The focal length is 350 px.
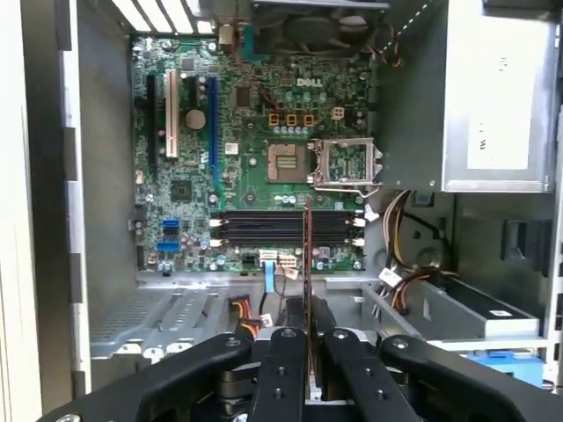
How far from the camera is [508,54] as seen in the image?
9.08 inches

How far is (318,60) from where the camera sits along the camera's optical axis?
0.361 metres

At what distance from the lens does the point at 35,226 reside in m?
0.206

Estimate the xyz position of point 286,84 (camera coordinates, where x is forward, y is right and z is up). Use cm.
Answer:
(36.0, 0.4, 13.5)

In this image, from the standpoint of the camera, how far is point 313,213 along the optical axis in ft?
1.214

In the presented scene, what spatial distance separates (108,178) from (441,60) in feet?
0.924

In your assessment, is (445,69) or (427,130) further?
(427,130)

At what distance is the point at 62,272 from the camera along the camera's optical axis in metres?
0.211

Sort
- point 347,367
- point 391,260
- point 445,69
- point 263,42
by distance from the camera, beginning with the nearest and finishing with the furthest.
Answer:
point 347,367 < point 445,69 < point 263,42 < point 391,260

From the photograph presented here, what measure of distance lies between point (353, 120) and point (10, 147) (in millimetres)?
294

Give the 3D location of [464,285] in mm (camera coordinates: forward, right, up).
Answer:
(333, 175, -68)

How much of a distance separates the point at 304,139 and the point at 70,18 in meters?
0.224

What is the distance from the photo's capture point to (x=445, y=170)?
0.235 m

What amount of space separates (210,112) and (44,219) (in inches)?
7.54

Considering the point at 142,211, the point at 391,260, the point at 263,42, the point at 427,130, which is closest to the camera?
the point at 427,130

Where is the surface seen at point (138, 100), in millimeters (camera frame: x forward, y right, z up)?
(350, -146, 116)

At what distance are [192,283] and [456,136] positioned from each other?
0.958ft

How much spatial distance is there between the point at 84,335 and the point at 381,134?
12.18 inches

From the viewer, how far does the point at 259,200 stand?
37.0 centimetres

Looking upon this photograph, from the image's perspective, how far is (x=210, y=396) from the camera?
0.341ft

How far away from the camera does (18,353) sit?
0.204 m

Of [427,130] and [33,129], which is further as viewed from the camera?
[427,130]
